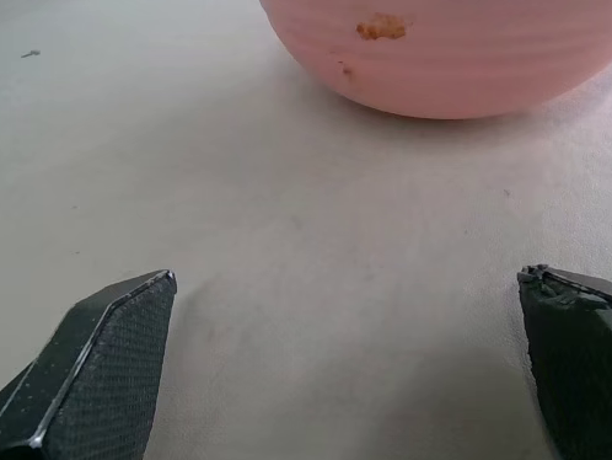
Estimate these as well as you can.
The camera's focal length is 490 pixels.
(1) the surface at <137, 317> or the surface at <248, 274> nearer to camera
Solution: The surface at <137, 317>
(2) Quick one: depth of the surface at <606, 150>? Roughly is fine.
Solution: 141 mm
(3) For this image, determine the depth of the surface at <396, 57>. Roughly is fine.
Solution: 124 mm
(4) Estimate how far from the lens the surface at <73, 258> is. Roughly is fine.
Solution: 130 mm
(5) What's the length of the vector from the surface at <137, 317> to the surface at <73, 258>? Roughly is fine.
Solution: 61 mm
